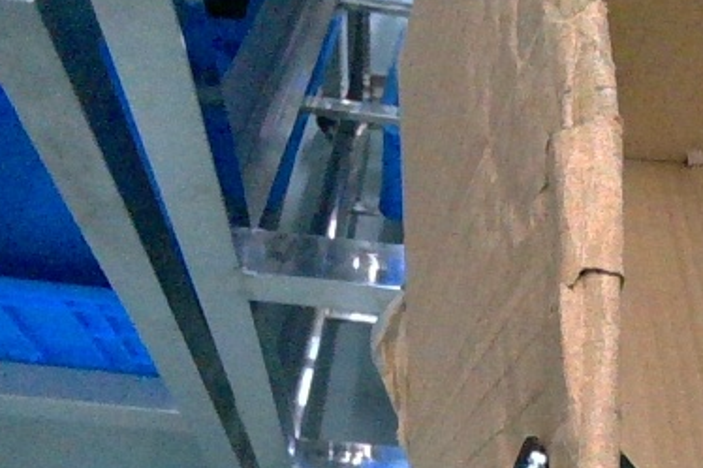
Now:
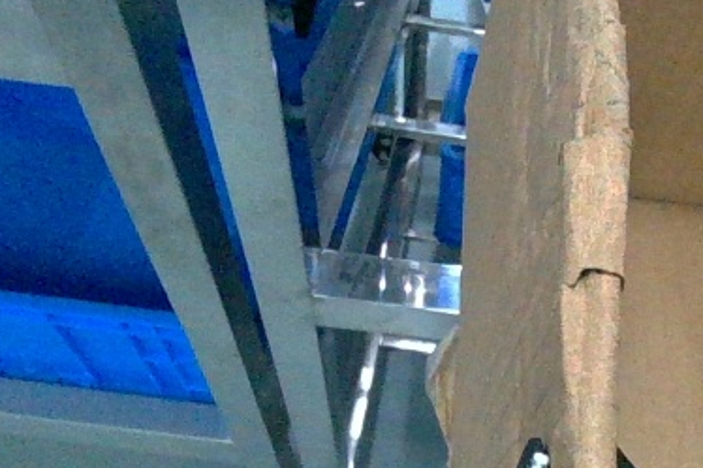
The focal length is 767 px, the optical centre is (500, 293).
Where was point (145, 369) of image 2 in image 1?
[91, 344]
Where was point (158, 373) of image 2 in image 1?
[104, 348]
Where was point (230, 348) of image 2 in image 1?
[170, 323]
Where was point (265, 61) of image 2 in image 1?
[184, 56]
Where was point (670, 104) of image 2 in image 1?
hidden
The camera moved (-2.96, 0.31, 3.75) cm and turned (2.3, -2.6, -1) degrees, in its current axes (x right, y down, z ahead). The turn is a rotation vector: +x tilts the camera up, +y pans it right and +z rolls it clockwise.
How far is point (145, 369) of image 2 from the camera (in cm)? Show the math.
Same point in image 1: (91, 344)
Lens distortion: small
With the camera's turn undone = (91, 344) rotated by (-2.3, 2.6, 1) degrees = (132, 367)
Parallax in x = 132 - 145 = -13 px
Pixels from centre = 132 - 500 = -368 px
Depth = (focal length · move right - pixels from centre · move ahead) / parallax = (767 · (-2.96) - (-368) · 3.75) / (-13) = (-2270.32 - (-1380)) / (-13) = -890.32 / (-13) = 68.5 cm
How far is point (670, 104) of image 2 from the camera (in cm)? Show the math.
Same point in image 1: hidden, so can't triangulate
Depth ≈ 28.6 cm
